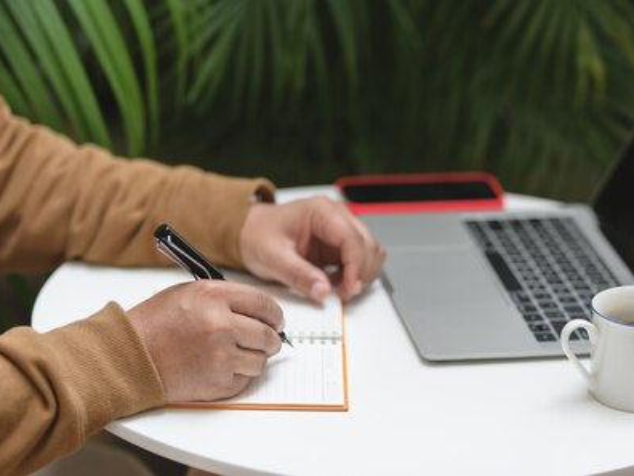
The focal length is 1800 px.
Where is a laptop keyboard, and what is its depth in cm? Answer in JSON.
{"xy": [545, 270], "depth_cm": 153.3}
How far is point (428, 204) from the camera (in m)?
1.70
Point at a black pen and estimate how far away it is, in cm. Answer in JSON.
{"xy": [191, 258], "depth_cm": 136.8}
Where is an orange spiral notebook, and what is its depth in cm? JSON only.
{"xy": [298, 363], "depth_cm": 135.5}
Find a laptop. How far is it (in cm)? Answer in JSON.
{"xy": [625, 228], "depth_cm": 162.3}
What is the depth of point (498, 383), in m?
1.33
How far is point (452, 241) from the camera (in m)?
1.60
